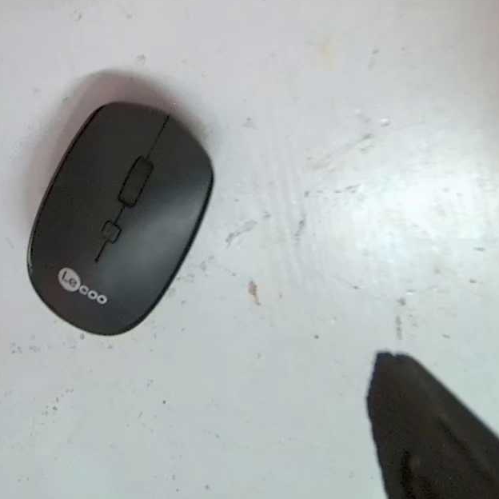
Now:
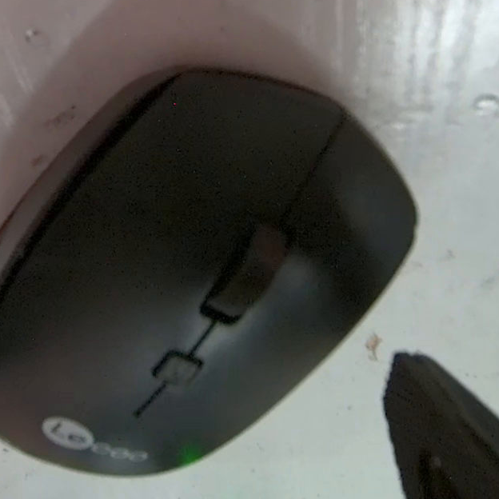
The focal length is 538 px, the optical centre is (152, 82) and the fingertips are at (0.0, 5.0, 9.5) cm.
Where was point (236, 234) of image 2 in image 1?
[130, 165]
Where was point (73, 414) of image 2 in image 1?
[70, 265]
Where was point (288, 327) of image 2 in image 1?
[158, 215]
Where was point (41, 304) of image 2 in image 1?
[58, 202]
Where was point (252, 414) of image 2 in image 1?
[156, 289]
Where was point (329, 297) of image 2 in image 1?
[175, 204]
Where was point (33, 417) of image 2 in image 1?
[55, 271]
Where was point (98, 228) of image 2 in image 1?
[81, 167]
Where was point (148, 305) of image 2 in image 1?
[98, 199]
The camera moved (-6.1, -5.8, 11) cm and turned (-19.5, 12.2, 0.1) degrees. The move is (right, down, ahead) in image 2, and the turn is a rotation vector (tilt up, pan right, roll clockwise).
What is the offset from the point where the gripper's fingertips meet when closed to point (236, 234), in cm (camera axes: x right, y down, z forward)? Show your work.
In image 1: (130, 165)
Lens distortion: small
Without the rotation = (130, 165) rotated by (19.5, -12.2, -0.1) degrees = (11, -21)
Shift in y = -21 − 234 = -255 px
Pixels from centre = -21 − 82 = -103 px
Depth = (focal length × move down − pixels from centre × move ahead) / shift = (538 × (-5.8) − (-103) × 11) / (-255) = (-3120.4 − (-1133)) / (-255) = -1987.4 / (-255) = 7.8 cm
Right of the camera = (x − centre x) × depth / focal length = (236 − 152) × 7.8 / 538 = 1.2 cm
Down from the camera = (y − centre y) × depth / focal length = (234 − 82) × 7.8 / 538 = 2.2 cm
Offset = (right, down, depth) − fingertips = (1.2, 2.2, 7.8) − (0.0, 5.0, 9.5) = (1.2, -2.8, -1.7) cm
Between the fingers? no
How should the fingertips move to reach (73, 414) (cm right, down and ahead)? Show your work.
In image 1: (70, 265)
Lens distortion: small
Without the rotation = (70, 265) rotated by (19.5, -12.2, -0.1) degrees = (-46, 79)
Shift in y = 79 − 414 = -335 px
Pixels from centre = 79 − 82 = -3 px
Depth = (focal length × move down − pixels from centre × move ahead) / shift = (538 × (-5.8) − (-3) × 11) / (-335) = (-3120.4 − (-33)) / (-335) = -3087.4 / (-335) = 9.2 cm
Right of the camera ≈ -1.3 cm
Down from the camera ≈ 5.3 cm
Offset = (right, down, depth) − fingertips = (-1.3, 5.3, 9.2) − (0.0, 5.0, 9.5) = (-1.3, 0.3, -0.3) cm
Between the fingers? yes
